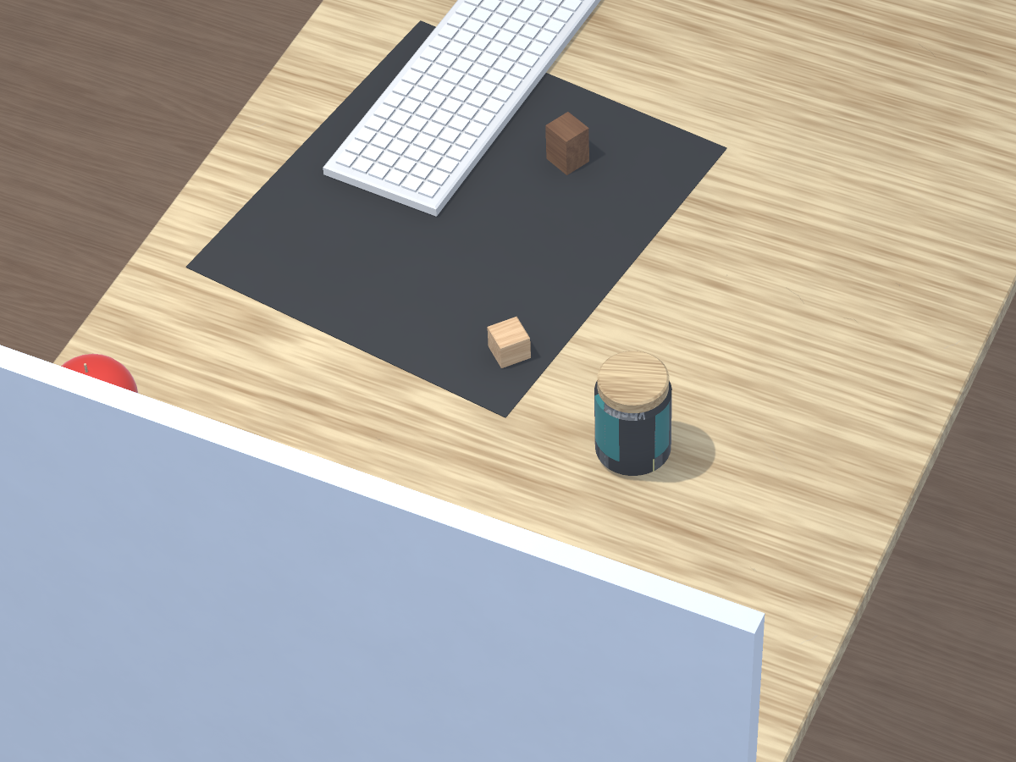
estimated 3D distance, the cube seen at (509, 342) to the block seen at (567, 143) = 0.26 m
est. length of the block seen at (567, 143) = 0.06 m
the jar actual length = 0.12 m
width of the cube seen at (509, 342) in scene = 0.04 m
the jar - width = 0.07 m
